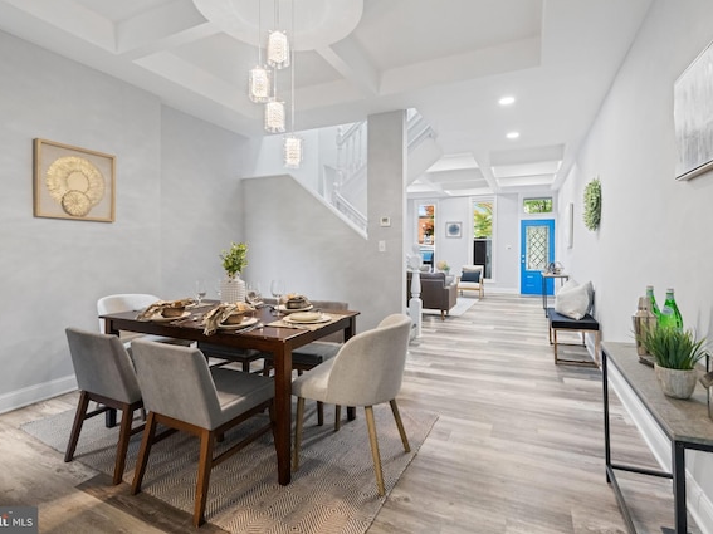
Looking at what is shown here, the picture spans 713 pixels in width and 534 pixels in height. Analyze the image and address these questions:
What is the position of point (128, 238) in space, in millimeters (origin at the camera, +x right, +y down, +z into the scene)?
(-2162, -275, 3572)

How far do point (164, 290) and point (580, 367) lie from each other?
4.46 m

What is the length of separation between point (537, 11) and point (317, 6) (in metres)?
1.64

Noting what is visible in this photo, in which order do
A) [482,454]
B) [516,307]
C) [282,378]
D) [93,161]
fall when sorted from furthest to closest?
[516,307], [93,161], [482,454], [282,378]

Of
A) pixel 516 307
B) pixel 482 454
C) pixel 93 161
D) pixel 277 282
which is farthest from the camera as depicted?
pixel 516 307

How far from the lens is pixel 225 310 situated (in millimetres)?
2037

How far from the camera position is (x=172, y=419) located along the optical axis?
1764mm

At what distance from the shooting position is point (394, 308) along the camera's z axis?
420 cm

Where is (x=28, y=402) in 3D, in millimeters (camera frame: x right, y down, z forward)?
(-2524, 1045, 2886)

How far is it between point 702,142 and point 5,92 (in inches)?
166

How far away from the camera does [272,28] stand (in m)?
2.70

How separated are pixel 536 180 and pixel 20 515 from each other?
10075 millimetres

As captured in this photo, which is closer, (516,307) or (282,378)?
(282,378)

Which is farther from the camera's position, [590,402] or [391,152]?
[391,152]

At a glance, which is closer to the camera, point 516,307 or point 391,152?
point 391,152

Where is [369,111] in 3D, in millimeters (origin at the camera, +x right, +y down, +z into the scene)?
(142, -1749, 4240)

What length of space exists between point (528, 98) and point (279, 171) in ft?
12.1

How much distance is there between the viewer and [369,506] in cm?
174

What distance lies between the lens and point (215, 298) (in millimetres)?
4794

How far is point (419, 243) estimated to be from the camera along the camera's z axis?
1156cm

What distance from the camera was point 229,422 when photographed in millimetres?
1769

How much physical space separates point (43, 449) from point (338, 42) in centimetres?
343

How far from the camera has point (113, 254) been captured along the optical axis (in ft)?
11.3
